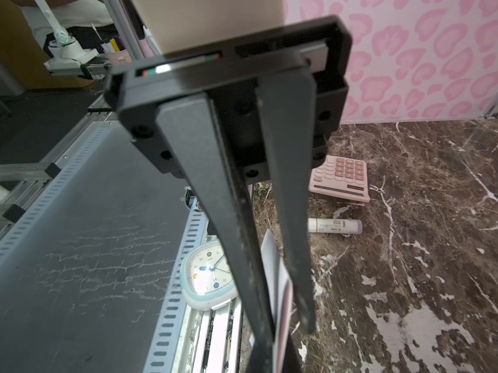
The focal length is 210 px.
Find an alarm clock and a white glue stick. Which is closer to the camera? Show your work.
Alarm clock: pixel (207, 283), depth: about 32.8 cm
White glue stick: pixel (320, 225), depth: about 38.9 cm
Depths: 32.8 < 38.9
Closer: alarm clock
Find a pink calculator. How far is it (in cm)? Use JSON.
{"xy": [338, 178], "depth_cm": 45.3}
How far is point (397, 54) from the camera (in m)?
0.557
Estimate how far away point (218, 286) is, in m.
0.326
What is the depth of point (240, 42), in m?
0.081
